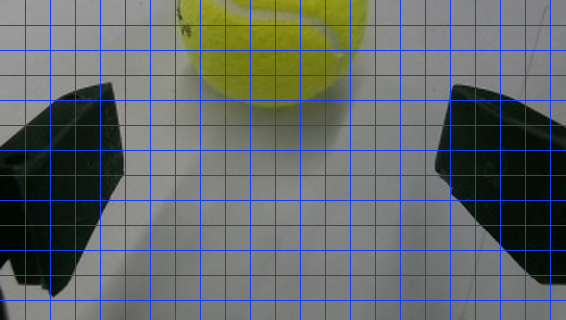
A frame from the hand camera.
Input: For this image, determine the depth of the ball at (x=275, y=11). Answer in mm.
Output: Roughly 110 mm
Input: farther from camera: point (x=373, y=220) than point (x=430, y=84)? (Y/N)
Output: N
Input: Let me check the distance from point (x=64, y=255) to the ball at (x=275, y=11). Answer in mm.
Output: Roughly 81 mm
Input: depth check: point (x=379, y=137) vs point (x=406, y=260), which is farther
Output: Point (x=379, y=137)
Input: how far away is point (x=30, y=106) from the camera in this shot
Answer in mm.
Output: Roughly 140 mm
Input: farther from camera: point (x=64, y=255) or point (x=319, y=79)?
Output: Point (x=319, y=79)
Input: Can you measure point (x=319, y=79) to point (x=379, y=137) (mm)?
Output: Roughly 48 mm
